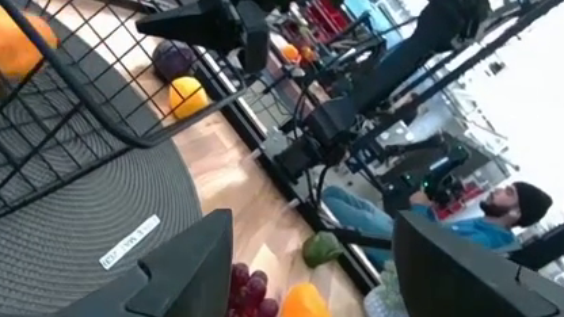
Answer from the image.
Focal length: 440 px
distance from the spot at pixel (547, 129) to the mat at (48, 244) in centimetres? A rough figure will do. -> 425
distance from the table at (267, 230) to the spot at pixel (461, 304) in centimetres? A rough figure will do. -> 54
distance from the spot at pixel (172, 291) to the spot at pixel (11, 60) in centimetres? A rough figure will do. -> 30
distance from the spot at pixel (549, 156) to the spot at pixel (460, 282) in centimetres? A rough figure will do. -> 436
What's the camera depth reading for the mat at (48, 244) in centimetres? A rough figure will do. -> 29
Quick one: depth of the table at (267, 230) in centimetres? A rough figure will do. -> 61
